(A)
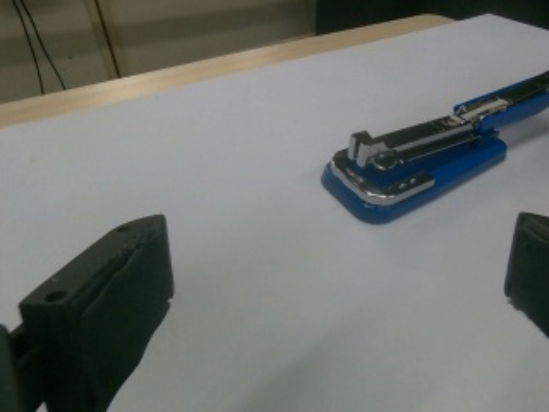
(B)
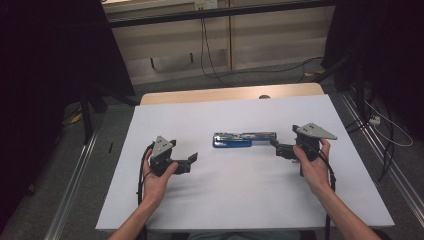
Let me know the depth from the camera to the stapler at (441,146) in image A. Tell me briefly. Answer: Around 227 mm.
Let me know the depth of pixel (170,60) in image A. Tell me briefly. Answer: Roughly 1456 mm.
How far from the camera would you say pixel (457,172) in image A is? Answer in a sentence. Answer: It's 231 mm away.
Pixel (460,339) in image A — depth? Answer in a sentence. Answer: I'd estimate 157 mm.
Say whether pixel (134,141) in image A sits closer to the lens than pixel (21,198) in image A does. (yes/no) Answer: no
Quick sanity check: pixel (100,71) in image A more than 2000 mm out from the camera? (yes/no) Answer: no
